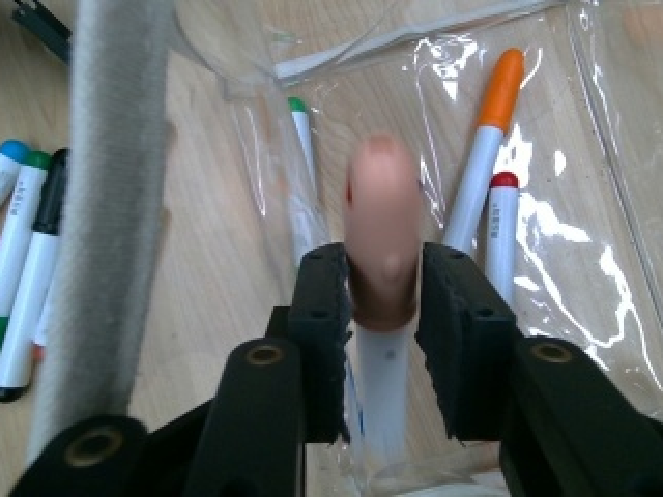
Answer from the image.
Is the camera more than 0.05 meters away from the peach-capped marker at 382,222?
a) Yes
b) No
a) Yes
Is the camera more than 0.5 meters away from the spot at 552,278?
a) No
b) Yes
a) No
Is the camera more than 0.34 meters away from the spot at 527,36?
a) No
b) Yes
a) No
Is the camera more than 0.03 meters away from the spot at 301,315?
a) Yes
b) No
a) Yes
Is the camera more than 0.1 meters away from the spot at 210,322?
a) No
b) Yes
b) Yes
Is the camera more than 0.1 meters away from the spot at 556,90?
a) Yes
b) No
a) Yes
